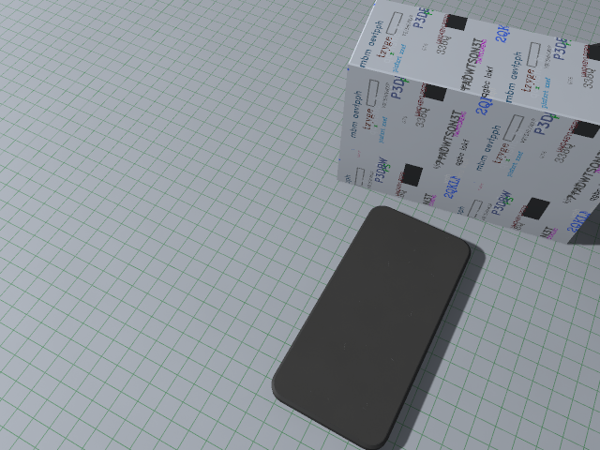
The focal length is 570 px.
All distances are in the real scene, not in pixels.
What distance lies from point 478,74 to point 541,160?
0.062m

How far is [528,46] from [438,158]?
0.080m

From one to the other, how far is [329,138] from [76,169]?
0.607 ft

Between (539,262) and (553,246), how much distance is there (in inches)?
0.69

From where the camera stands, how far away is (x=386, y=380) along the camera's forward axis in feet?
1.048

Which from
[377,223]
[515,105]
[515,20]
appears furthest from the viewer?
[515,20]

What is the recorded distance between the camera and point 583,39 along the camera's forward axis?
1.585 feet

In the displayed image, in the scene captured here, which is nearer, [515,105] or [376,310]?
[515,105]

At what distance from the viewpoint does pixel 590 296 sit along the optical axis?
356 millimetres

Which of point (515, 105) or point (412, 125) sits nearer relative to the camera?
point (515, 105)

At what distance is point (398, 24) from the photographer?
0.329m

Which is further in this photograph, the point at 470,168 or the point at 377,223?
the point at 377,223

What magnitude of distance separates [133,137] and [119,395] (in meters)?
0.193

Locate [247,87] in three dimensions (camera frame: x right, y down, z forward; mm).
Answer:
(-42, -109, 452)

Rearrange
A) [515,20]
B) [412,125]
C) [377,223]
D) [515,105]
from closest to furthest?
[515,105]
[412,125]
[377,223]
[515,20]

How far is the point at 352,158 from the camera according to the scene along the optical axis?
14.88 inches

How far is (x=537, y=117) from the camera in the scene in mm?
299

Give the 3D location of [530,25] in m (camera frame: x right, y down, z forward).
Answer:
(0.200, -0.173, 0.493)

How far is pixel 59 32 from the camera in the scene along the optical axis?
1.595ft

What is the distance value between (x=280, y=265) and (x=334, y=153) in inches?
3.96

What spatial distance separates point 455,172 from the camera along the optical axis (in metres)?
0.355

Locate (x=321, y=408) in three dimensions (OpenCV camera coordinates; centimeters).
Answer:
(1.2, 10.0, 31.1)

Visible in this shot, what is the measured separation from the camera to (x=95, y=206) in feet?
1.283
